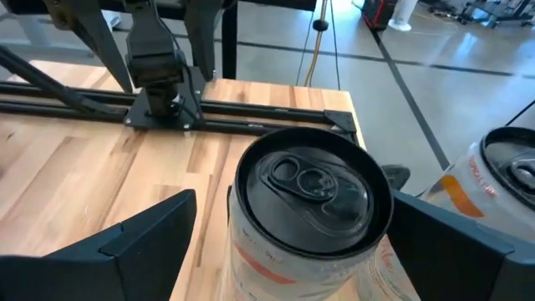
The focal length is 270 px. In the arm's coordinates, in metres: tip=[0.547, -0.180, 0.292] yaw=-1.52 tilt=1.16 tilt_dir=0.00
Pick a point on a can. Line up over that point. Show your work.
Can: pixel (305, 181)
Going straight down, the gripper lands at: (291, 198)
Error right in the image ~ 0.002 m
Error up in the image ~ -0.003 m
Image right, in the arm's axes = (cos(yaw), sin(yaw)) = (cos(-1.52), sin(-1.52)) = (0.051, -0.999)
Image up, in the arm's axes = (-sin(yaw), cos(yaw)) = (0.999, 0.051)
Move = error right * image right + error up * image up = 0.002 * (0.051, -0.999) + (-0.003) * (0.999, 0.051) = (-0.003, -0.002) m
Goal = tip + move = (0.547, -0.180) + (-0.003, -0.002) = (0.544, -0.182) m
Distance to move = sqrt((-0.003)**2 + (-0.002)**2) = 0.004 m
Lined up already (within 0.02 m)? 0.004 < 0.02, so yes
